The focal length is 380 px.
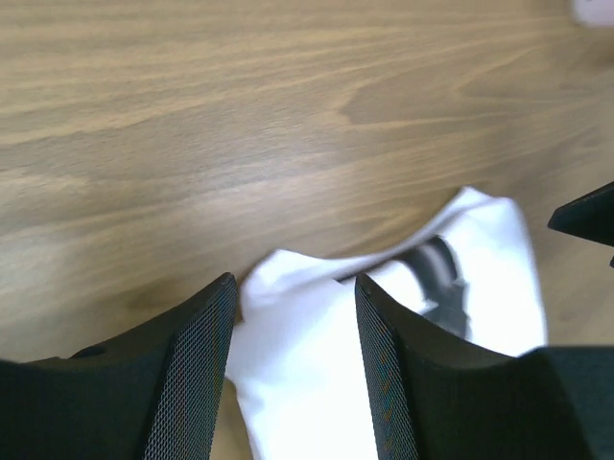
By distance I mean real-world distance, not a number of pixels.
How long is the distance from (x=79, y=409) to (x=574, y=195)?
0.41 meters

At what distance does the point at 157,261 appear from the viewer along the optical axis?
17.7 centimetres

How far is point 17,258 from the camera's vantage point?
0.15 meters

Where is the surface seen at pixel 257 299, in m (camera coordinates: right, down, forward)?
(-0.026, 0.033, 0.190)

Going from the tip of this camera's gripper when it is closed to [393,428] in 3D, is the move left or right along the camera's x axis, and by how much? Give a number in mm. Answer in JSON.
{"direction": "right", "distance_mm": 24}

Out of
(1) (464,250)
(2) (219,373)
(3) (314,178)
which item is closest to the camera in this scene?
(2) (219,373)

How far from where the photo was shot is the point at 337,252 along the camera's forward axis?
0.735 ft

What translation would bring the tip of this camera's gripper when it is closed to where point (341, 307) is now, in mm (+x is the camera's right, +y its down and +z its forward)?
(22, 18, 42)

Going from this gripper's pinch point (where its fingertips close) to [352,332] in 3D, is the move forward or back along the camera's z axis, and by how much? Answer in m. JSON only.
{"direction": "forward", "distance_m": 0.042}

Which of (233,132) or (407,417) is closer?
(407,417)

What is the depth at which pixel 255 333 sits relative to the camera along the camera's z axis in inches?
7.14

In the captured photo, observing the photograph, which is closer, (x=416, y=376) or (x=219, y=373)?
(x=416, y=376)

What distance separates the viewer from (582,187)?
0.36 m

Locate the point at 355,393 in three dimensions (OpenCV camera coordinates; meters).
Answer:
(0.024, 0.082, 0.193)

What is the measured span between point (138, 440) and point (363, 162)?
19.5 centimetres

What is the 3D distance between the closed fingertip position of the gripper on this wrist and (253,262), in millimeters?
56

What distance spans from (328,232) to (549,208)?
0.23 meters

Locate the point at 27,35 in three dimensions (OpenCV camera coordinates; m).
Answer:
(-0.115, -0.081, 0.152)

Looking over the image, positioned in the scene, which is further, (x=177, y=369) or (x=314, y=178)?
(x=314, y=178)

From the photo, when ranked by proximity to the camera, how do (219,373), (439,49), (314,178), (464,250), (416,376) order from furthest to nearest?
(439,49), (464,250), (314,178), (219,373), (416,376)

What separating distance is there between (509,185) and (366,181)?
145 millimetres

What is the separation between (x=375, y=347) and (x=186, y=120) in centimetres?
14.2

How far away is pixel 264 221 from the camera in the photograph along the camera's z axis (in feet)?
0.66

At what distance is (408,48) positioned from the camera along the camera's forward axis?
0.25m

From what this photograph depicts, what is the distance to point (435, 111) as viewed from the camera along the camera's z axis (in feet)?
0.86

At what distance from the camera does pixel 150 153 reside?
17.4 cm

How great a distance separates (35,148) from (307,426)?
174 millimetres
